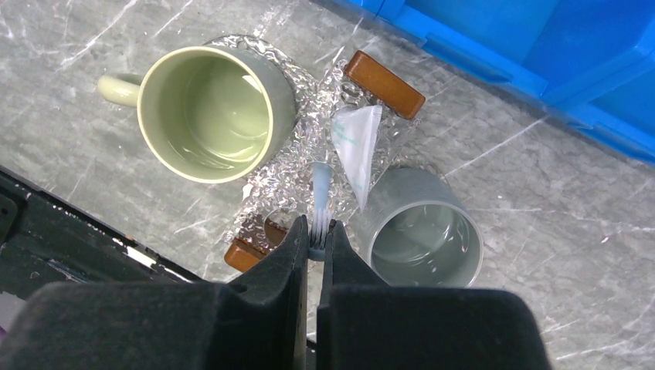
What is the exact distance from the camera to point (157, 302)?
0.032 meters

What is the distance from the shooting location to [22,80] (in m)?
0.300

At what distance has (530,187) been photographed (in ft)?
1.097

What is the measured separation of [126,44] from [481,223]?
0.377m

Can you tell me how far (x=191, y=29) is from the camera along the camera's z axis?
0.951 ft

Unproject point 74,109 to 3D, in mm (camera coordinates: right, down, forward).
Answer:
(-240, -68, 308)

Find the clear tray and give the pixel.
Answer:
(309, 154)

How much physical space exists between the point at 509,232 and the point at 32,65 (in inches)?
18.97

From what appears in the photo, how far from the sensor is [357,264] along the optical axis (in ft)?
0.300

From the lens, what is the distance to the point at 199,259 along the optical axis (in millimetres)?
351

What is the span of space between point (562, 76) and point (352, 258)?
0.237 meters

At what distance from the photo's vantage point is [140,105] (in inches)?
8.58

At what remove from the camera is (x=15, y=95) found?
0.303 meters

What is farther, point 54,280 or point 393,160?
point 54,280

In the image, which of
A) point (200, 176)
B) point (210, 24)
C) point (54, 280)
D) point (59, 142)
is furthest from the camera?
point (54, 280)

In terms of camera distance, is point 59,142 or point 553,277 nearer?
point 59,142

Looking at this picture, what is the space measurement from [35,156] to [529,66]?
0.464 metres

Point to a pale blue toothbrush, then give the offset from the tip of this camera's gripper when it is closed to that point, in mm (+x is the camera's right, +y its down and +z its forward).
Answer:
(319, 202), offset (-1, -10, 2)

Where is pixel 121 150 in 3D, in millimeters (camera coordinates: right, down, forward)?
(-203, -31, 319)

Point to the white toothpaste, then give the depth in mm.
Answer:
(357, 146), 172 mm
